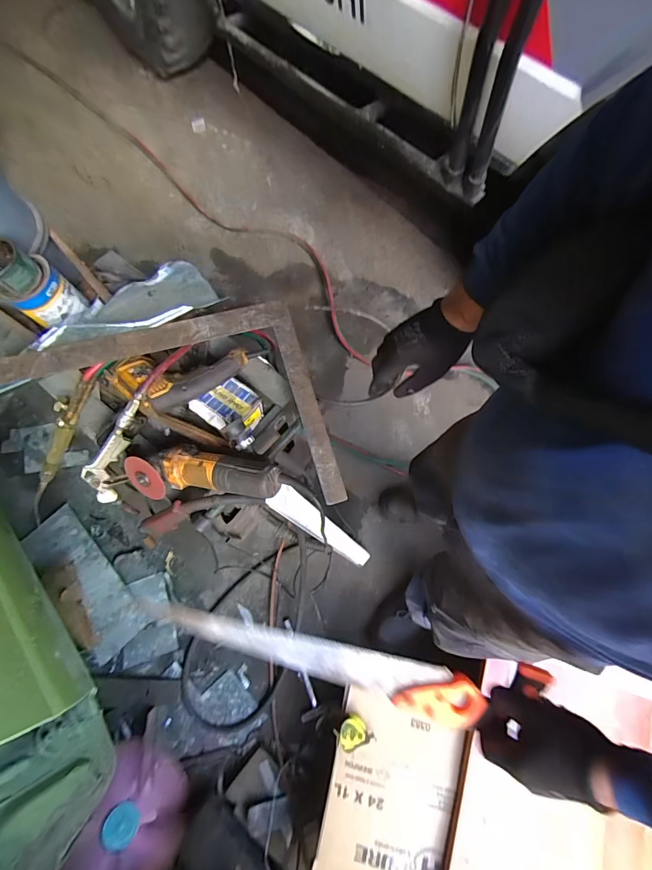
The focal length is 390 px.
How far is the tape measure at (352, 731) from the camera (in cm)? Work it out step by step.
Endpoints: (351, 715), (351, 752)
True span ≈ 8.8 cm
Span in pixels = 752 − 715 = 37 px
Depth = focal length × true span / span in pixels = 390 × 8.8 / 37 = 92.8 cm
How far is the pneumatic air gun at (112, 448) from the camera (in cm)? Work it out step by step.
Endpoints: (139, 392), (99, 502)
True span ≈ 20.8 cm
Span in pixels = √((139 − 99)² + (502 − 392)²) = 117 px
Depth = focal length × true span / span in pixels = 390 × 20.8 / 117 = 69.3 cm
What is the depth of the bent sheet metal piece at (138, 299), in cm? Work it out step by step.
Endpoints: (33, 346), (206, 278)
True span ≈ 35.9 cm
Span in pixels = √((206 − 33)² + (346 − 278)²) = 186 px
Depth = focal length × true span / span in pixels = 390 × 35.9 / 186 = 75.3 cm
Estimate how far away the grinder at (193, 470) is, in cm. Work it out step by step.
Endpoints: (124, 473), (279, 471)
True span ≈ 25.8 cm
Span in pixels = √((279 − 124)² + (473 − 471)²) = 155 px
Depth = focal length × true span / span in pixels = 390 × 25.8 / 155 = 64.9 cm
